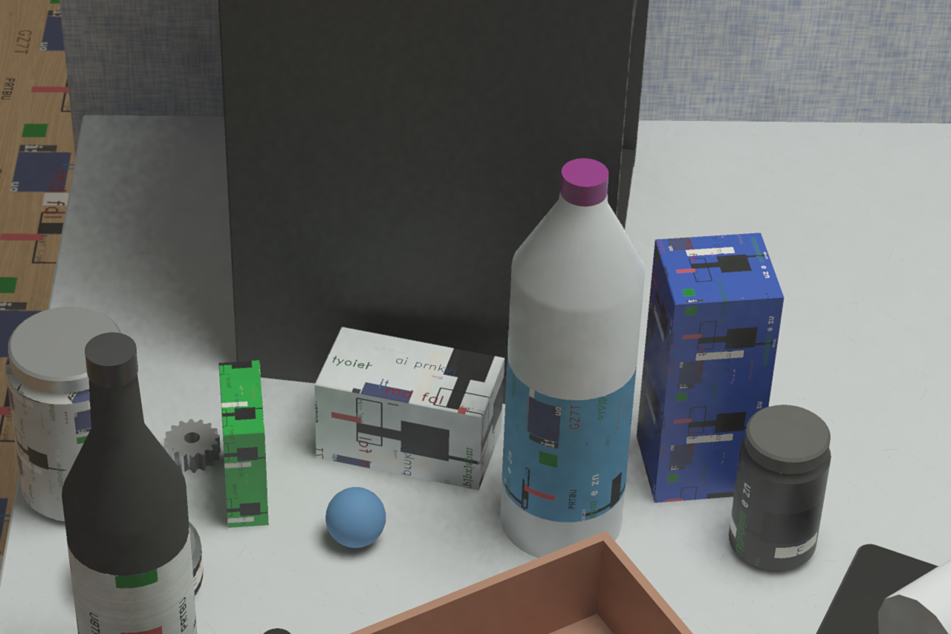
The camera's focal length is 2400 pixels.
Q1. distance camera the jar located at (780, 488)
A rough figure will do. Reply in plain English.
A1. Seen from the camera, the jar located at (780, 488) lies at a depth of 5ft.

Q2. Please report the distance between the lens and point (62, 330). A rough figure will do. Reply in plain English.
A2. The distance from the camera to point (62, 330) is 5ft.

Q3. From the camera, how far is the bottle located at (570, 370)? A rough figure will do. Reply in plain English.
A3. Looking through the camera, the bottle located at (570, 370) is about 5ft away.

